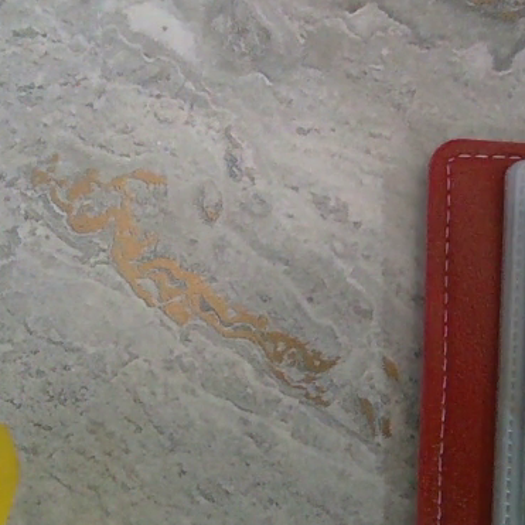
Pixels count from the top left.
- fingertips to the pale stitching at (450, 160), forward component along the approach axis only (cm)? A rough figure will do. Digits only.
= 3
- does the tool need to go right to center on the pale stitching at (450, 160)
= yes
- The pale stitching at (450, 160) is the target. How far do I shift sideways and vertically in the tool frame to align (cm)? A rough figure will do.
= right by 3 and up by 4
